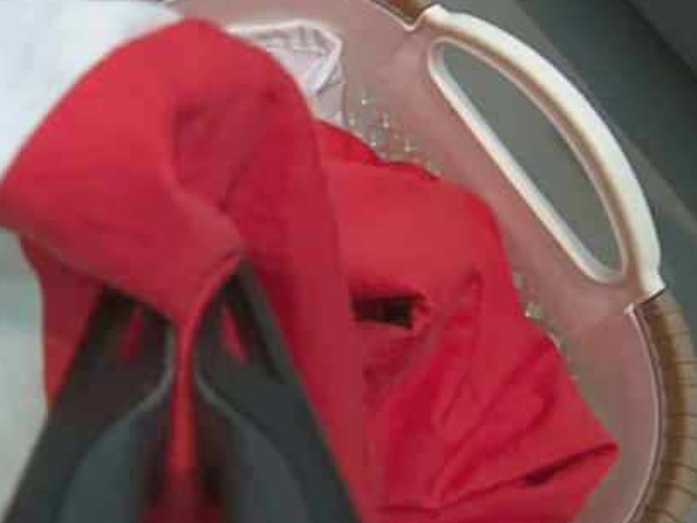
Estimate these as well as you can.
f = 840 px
<question>depth of pixel 609,423
Answer in mm. A rough figure will do. Return JSON.</question>
<answer>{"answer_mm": 286}</answer>
<question>Estimate depth: pixel 506,170. Answer in mm. A rough figure will do. Return JSON.</question>
<answer>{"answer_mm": 298}</answer>
<question>How far does the camera sit from pixel 422,424 (mm)? A rough figure will do. Return JSON.</question>
<answer>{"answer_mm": 251}</answer>
<question>Range to pixel 497,105 (mm)? A rough figure will do. Return JSON.</question>
<answer>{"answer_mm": 469}</answer>
<question>Estimate the distance that separates pixel 692,193 and pixel 422,424. Answer in mm. A rough figure will do. Return JSON.</question>
<answer>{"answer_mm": 290}</answer>
<question>Length of the straight line joining pixel 497,105 and pixel 453,209 (mm)? A rough figure will do. Return JSON.</question>
<answer>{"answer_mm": 201}</answer>
